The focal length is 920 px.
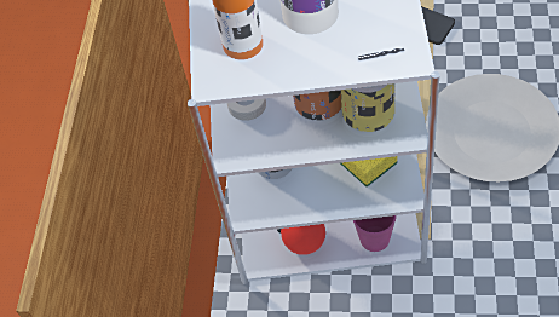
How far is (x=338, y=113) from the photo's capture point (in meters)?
1.355

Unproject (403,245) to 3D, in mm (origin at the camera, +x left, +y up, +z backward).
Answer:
(-216, -151, -1595)

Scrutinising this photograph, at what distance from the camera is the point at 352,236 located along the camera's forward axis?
161.5 centimetres

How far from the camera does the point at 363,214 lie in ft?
4.744

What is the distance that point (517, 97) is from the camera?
5.733 feet

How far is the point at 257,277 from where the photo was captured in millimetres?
1589

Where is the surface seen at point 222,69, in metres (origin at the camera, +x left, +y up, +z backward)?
(0.074, 0.115, -1.206)

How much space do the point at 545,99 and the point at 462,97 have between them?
0.506 ft

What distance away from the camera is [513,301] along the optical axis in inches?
60.01

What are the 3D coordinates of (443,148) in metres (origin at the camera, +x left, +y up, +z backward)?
(-0.303, 0.019, -1.694)

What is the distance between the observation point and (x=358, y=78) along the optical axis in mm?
1176

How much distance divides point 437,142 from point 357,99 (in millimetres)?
474

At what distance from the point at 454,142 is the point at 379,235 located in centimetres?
29.2

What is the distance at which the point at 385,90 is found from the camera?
1259 millimetres

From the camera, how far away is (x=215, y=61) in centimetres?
121.5
